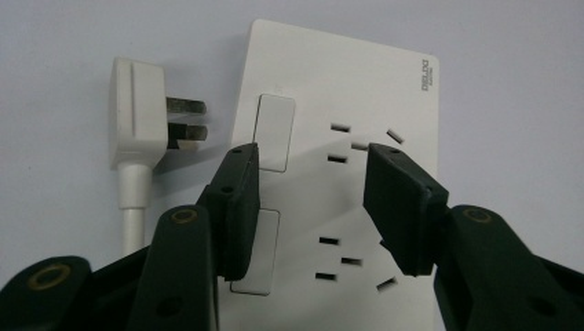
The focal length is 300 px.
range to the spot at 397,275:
0.112 meters
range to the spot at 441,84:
0.158 meters
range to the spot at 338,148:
0.118 meters
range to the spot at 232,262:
0.071 meters
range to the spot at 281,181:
0.112 meters
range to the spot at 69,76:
0.131 meters
